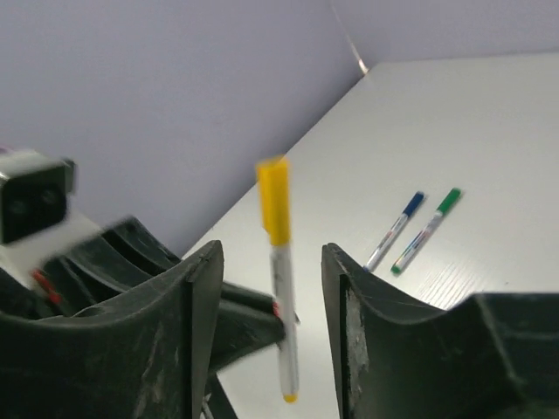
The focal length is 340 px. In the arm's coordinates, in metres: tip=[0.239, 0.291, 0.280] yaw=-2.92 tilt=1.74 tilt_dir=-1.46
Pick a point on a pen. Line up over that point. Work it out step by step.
Pen: pixel (283, 296)
Going straight down, the gripper lands: below the picture
Gap right in the picture ≈ -0.017 m
Gap up in the picture ≈ -0.001 m
Picture right, in the arm's axes = (cos(yaw), sin(yaw)) = (cos(-2.92), sin(-2.92)) = (-0.976, -0.220)
Picture up, in the arm's axes = (-sin(yaw), cos(yaw)) = (0.220, -0.976)
Move = gap right × picture right + gap up × picture up = -0.017 × (-0.976, -0.220) + (-0.001) × (0.220, -0.976) = (0.016, 0.005) m
Target = tip + move = (0.239, 0.291) + (0.016, 0.005) = (0.255, 0.296) m
Length of the move = √(0.016² + 0.005²) = 0.017 m
Lined up before the move (within 0.02 m)? 0.017 < 0.02, so yes
